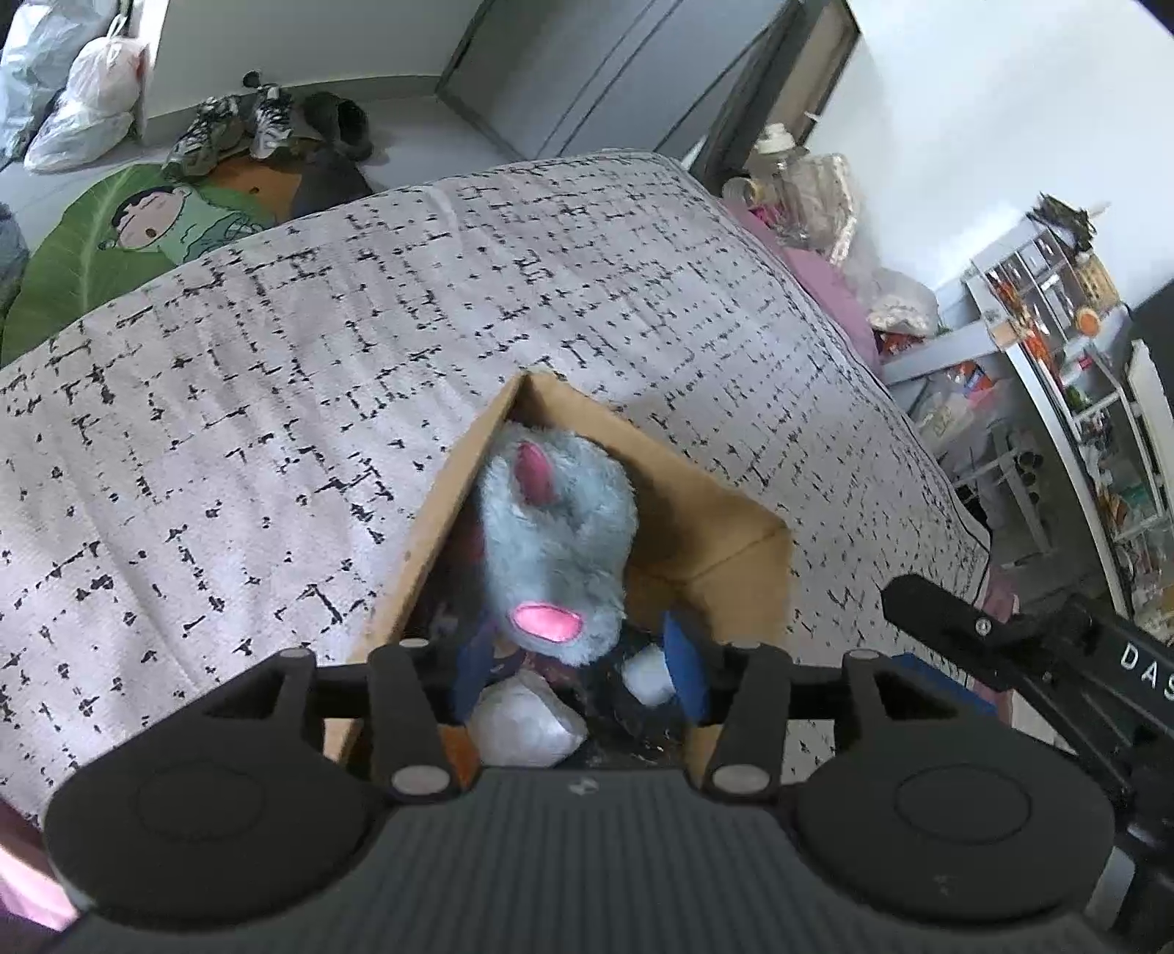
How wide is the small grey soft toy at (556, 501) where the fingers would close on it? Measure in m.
About 0.056 metres.
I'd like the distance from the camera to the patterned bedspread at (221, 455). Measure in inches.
Around 8.6 inches.
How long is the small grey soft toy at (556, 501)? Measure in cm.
9.3 centimetres, roughly.
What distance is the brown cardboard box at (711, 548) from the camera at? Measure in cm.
That's 27.8 centimetres.
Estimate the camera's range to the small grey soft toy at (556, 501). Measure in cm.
20.7 centimetres or so.
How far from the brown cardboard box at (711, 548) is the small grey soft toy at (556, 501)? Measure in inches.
Best guess: 4.2 inches.
